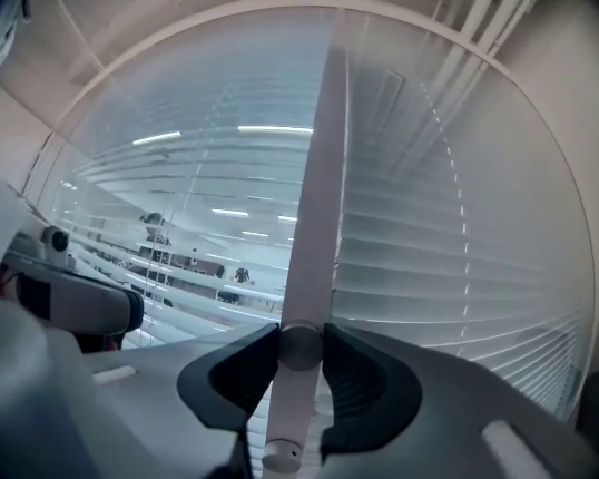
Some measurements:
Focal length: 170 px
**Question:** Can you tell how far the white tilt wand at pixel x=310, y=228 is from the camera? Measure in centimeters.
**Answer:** 11.5 cm

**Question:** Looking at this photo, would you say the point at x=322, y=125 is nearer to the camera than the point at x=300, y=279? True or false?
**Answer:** false

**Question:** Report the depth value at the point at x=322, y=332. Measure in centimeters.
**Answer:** 10.2 cm

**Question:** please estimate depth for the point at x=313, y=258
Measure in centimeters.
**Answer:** 11.2 cm

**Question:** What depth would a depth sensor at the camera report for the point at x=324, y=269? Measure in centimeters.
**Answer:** 11.1 cm

